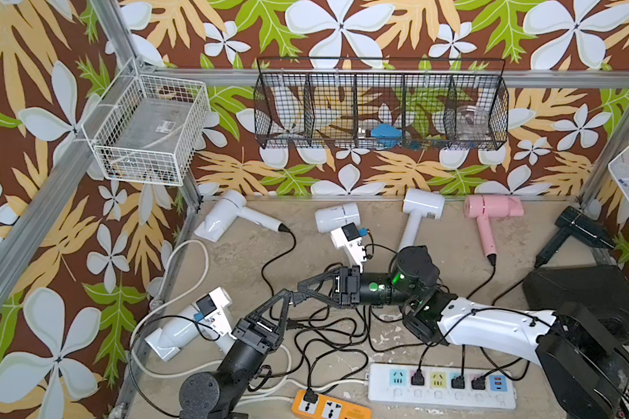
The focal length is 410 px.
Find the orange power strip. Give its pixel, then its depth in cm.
(336, 413), 81.6 cm
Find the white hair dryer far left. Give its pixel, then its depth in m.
(224, 210), 1.145 m
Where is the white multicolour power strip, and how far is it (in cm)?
(418, 385), 85.1 cm
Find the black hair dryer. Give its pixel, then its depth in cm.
(571, 222), 111.0 cm
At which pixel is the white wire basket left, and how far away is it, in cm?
(145, 130), 86.5 cm
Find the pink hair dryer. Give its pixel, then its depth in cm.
(481, 208), 113.6 cm
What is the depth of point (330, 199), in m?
1.267
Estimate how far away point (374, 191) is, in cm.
126.3
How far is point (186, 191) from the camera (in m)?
1.213
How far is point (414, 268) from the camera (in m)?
0.632
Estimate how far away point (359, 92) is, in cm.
96.8
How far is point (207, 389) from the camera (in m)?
0.563
